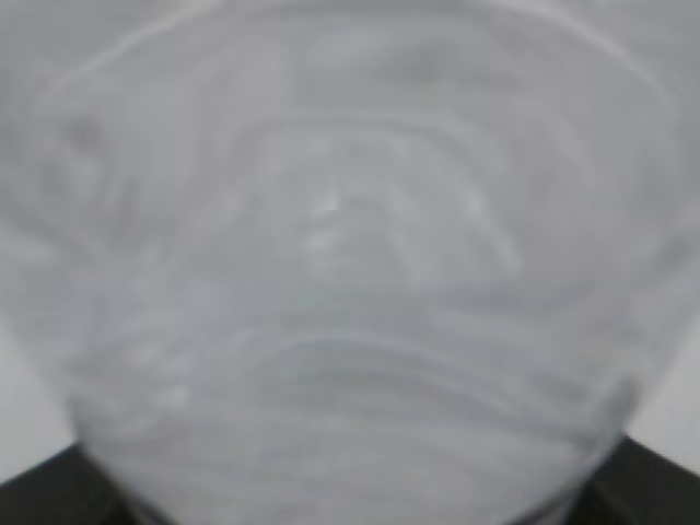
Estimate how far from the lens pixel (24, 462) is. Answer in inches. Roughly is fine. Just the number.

8

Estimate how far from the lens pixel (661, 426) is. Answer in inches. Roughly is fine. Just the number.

9

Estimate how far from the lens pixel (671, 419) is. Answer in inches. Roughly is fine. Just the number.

9

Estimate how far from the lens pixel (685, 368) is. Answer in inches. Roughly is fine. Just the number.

10

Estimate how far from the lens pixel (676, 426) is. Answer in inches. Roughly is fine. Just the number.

9

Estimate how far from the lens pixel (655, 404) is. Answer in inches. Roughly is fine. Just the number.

9

